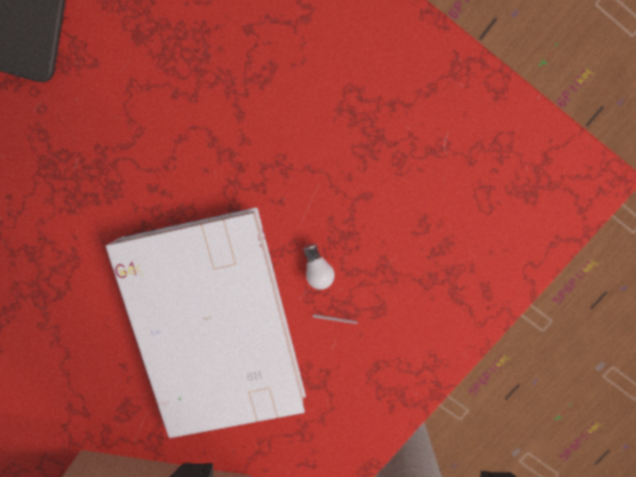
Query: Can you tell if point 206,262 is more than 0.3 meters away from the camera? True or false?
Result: true
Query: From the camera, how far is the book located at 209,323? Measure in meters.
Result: 0.413 meters or so.
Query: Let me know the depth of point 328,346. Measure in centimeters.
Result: 44.4 centimeters or so.
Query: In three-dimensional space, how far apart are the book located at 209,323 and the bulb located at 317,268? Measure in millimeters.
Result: My estimate is 97 millimeters.
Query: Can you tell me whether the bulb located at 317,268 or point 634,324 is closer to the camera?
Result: That would be the bulb located at 317,268.
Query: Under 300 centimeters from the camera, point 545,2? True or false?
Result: true
